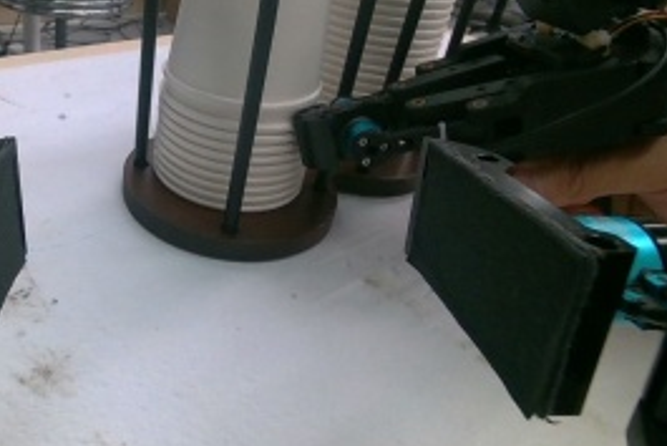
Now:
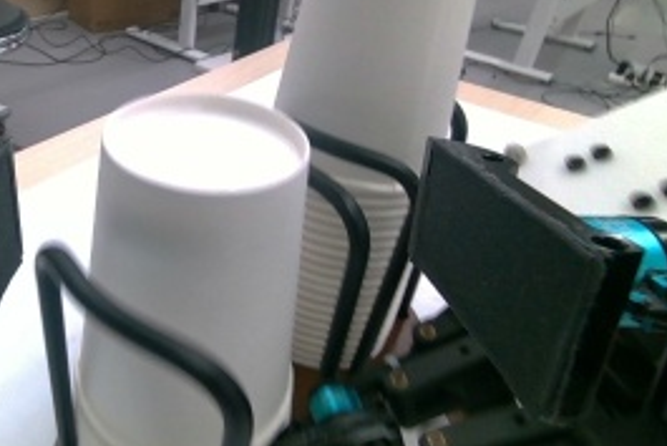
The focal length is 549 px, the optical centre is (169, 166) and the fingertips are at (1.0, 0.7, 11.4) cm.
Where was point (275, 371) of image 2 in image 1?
[306, 76]
